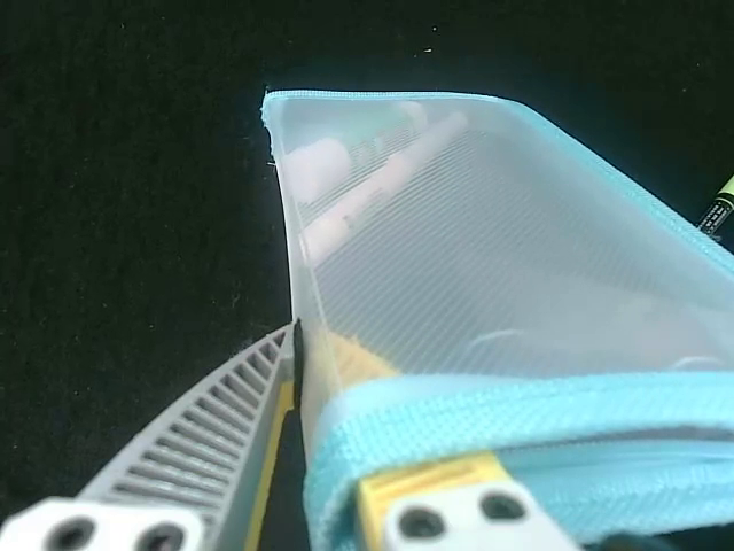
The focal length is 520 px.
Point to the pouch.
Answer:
(493,264)

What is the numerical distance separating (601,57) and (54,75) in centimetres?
28.4

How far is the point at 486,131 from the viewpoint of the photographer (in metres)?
0.269

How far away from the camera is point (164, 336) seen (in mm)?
251

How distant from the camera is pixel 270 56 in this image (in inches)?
10.53

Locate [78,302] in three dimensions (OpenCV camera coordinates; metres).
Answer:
(-0.131, 0.016, 0.248)

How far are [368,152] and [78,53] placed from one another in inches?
5.95

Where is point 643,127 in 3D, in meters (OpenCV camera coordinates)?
(0.157, -0.077, 0.285)

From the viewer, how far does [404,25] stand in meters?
0.276

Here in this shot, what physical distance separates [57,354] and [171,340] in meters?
0.052

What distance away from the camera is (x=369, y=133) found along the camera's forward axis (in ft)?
0.845

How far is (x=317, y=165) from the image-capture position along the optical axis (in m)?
0.243

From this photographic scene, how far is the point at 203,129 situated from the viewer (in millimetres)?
261

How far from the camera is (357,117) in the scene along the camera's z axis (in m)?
0.262

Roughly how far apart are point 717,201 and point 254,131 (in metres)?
0.252
